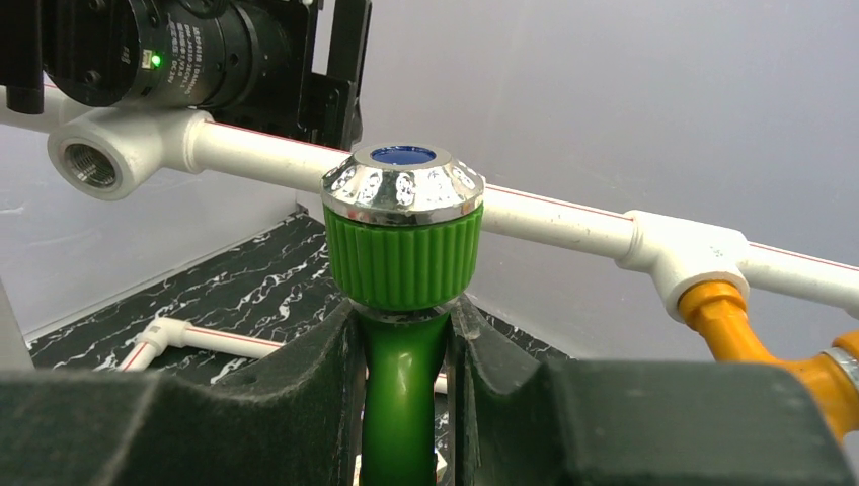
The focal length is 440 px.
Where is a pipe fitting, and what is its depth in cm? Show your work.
Position in the image: (684, 250)
Opposite edges: (674, 318), (692, 221)
Apparent size = √((692 − 674)² + (318 − 221)²) = 99 px
Real size ≈ 5.4 cm
Depth = focal length × real size / apparent size = 440 × 5.4 / 99 = 24.0 cm
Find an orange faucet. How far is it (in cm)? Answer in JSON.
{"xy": [711, 306], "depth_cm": 20.4}
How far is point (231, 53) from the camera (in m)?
0.213
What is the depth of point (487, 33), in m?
0.608
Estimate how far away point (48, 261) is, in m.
0.570
